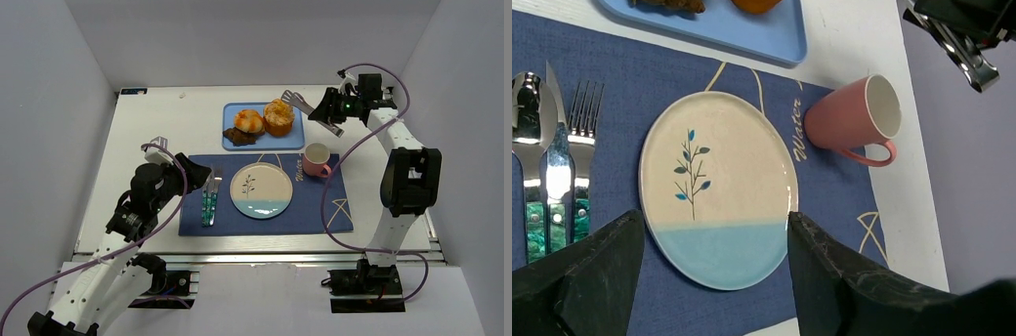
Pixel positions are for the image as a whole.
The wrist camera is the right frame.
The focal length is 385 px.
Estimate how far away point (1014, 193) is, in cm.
68.9
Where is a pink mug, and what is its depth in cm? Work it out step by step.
Pixel: (859, 119)
Edges: (807, 110), (900, 124)
Size in the image = sqrt((900 - 807)^2 + (124 - 110)^2) = 94 px
Actual size ≈ 11.8 cm
Depth = focal length * actual size / size in the image = 385 * 11.8 / 94 = 48.3 cm
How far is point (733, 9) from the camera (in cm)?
47.3
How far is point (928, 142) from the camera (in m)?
0.803
